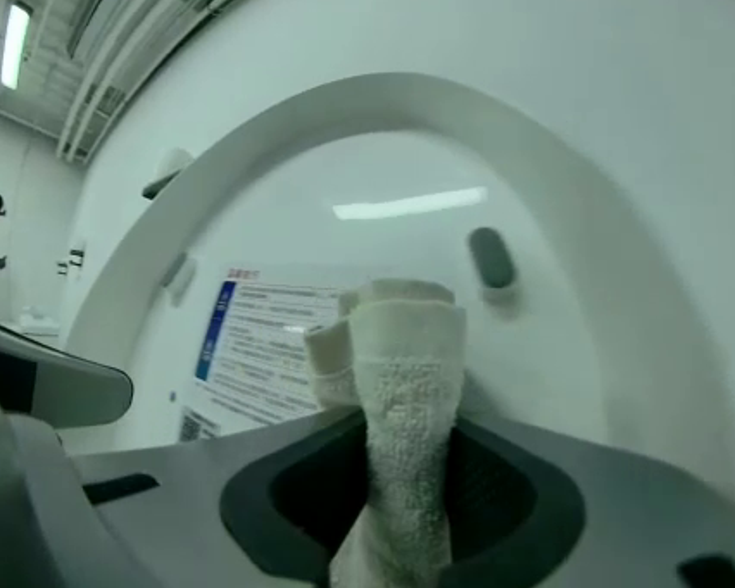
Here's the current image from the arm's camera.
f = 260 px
Please determine how far apart the cloth located at (x=406, y=414) and the surface at (x=232, y=299) are. Measure in cm. Reply in plain English. About 16.5 cm apart.
Please determine how far apart the surface at (x=344, y=362) and the surface at (x=577, y=402) are. Measure in cm. Reply in plain English. About 10.9 cm apart.
Please determine how far apart the surface at (x=256, y=442) and the surface at (x=238, y=169) are. Measure in cm. Reply in plain English. About 26.3 cm apart.
